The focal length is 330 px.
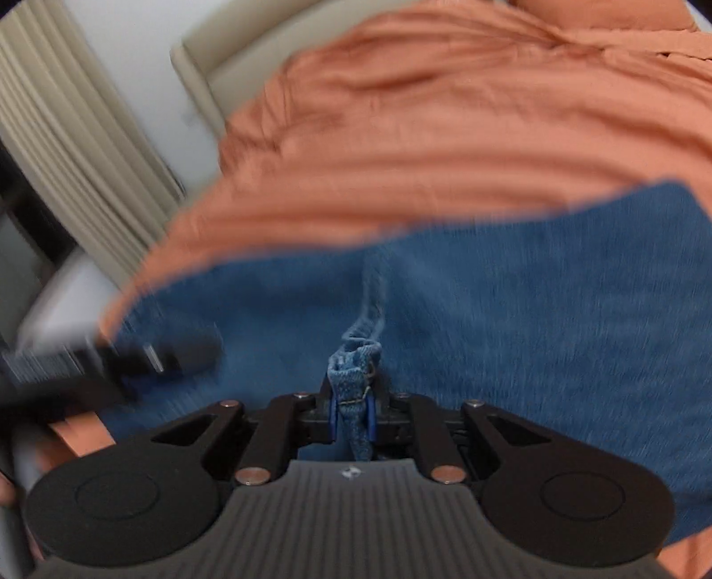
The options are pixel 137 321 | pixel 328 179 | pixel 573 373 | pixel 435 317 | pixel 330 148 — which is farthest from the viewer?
pixel 330 148

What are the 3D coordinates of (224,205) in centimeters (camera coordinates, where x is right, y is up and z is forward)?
(-23.2, 16.9, 55.2)

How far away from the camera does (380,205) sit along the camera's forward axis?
0.304m

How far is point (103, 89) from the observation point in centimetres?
103.7

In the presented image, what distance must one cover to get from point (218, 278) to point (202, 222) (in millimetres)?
288

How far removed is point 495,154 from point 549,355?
0.728 ft

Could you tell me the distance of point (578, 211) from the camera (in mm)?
171

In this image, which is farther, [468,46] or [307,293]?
[468,46]

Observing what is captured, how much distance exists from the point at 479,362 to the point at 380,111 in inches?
21.13

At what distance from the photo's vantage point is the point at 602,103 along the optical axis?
24.9 cm

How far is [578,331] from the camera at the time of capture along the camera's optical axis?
5.85 inches

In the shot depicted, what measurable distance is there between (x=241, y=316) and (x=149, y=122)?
1620 mm

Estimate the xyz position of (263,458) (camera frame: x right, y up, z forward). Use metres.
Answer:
(-0.019, -0.033, 0.062)

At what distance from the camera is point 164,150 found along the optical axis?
1394 mm

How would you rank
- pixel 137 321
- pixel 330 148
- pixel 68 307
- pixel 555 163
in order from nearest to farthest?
pixel 555 163 < pixel 137 321 < pixel 330 148 < pixel 68 307

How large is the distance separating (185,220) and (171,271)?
0.897 ft

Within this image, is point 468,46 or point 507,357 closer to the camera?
point 507,357

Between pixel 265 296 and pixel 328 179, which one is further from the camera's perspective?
pixel 328 179

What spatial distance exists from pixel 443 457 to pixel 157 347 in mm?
124

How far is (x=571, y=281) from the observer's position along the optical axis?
0.532ft

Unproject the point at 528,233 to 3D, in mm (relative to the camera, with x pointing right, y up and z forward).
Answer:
(114, 42, 191)

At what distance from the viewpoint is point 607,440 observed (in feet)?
0.348

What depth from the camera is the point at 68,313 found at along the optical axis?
999 mm
